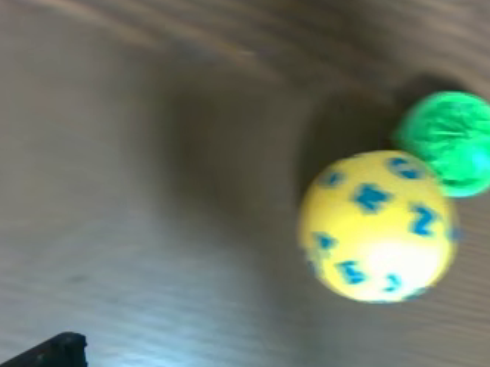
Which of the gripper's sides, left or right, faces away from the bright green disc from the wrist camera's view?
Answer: Left
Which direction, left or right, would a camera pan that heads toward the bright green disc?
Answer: Right
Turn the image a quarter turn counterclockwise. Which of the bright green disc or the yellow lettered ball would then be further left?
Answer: The bright green disc
